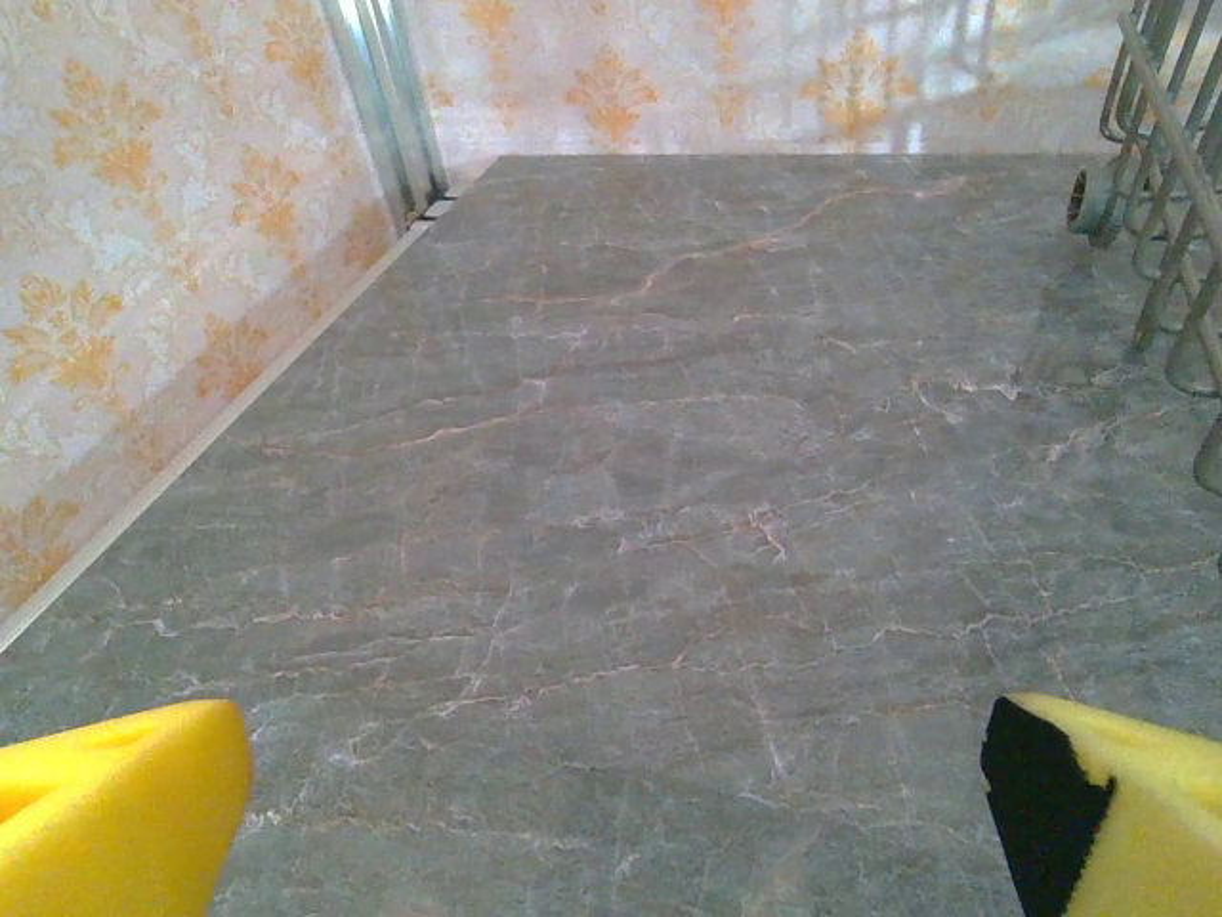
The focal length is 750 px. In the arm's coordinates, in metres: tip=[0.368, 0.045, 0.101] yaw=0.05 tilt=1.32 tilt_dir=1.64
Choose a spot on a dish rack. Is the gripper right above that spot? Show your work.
Dish rack: at (1114, 199)
Where the gripper would land: below the picture
Offset right in the picture ≈ 0.202 m
Offset up in the picture ≈ 0.253 m
Picture right, in the arm's axes = (cos(yaw), sin(yaw)) = (cos(0.05), sin(0.05)) = (0.999, 0.050)
Picture up, in the arm's axes = (-sin(yaw), cos(yaw)) = (-0.050, 0.999)
Move = offset right · picture right + offset up · picture up = 0.202 · (0.999, 0.050) + 0.253 · (-0.050, 0.999) = (0.189, 0.263) m
Target = tip + move = (0.368, 0.045) + (0.189, 0.263) = (0.557, 0.308) m
Length of the move = √(0.189² + 0.263²) = 0.324 m
Lined up (within 0.02 m)? 0.324 ≥ 0.02, so no
